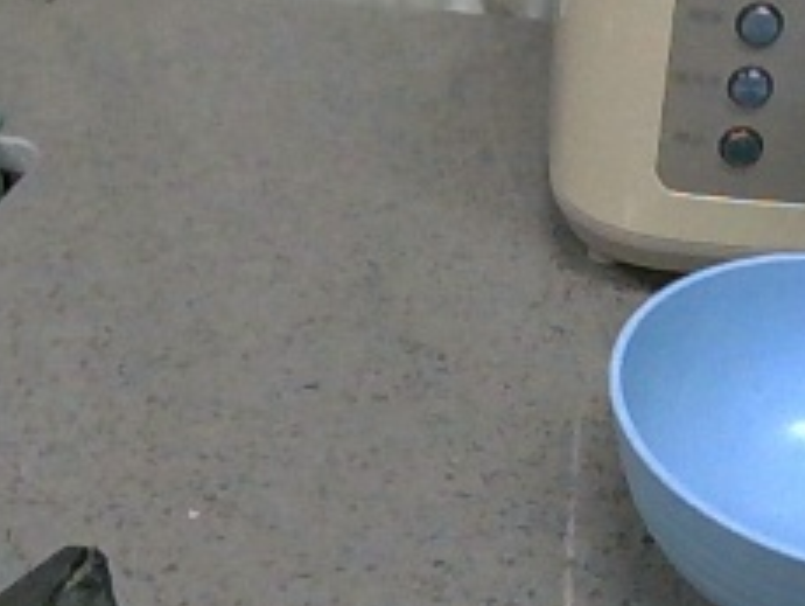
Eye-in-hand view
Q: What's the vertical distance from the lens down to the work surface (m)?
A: The camera is at 0.258 m.
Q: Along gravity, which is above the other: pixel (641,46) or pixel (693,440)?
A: It's pixel (641,46).
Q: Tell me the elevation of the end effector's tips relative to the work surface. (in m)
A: I'd estimate 0.187 m.
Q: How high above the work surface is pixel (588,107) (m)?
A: It's 0.070 m up.
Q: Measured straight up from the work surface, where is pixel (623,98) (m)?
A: Its height is 0.078 m.
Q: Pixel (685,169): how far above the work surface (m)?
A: Its height is 0.056 m.
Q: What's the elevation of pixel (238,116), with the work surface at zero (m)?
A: Its height is 0.000 m.
